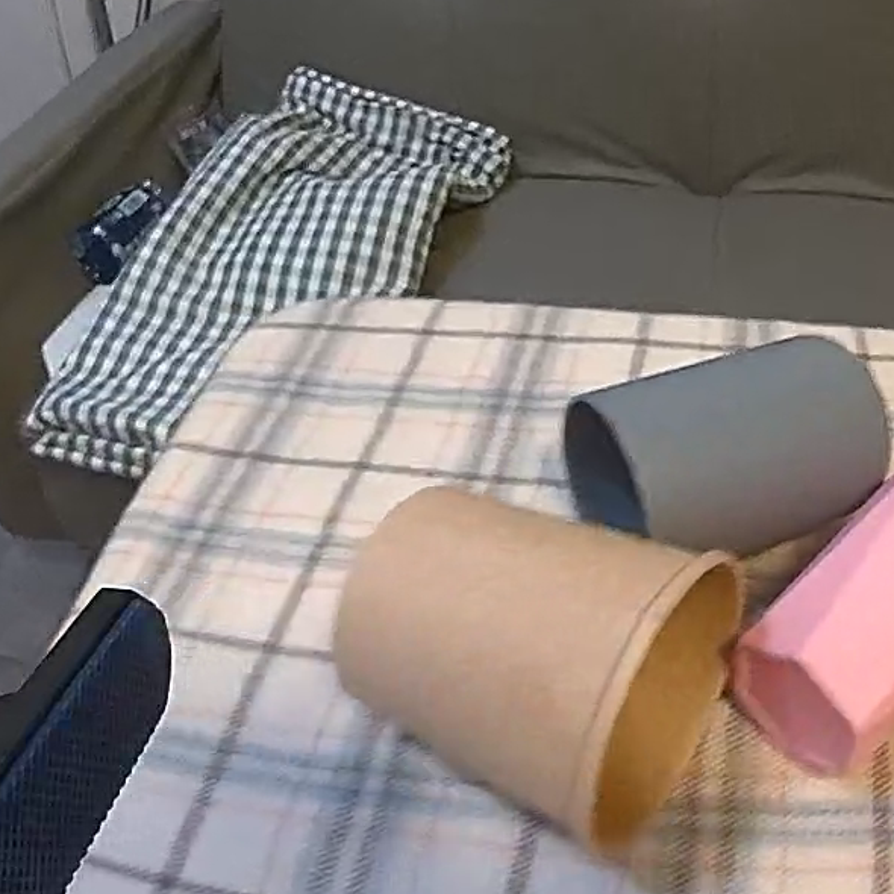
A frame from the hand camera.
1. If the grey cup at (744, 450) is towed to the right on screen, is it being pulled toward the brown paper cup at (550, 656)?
no
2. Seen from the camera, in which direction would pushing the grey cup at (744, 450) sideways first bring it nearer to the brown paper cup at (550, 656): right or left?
left
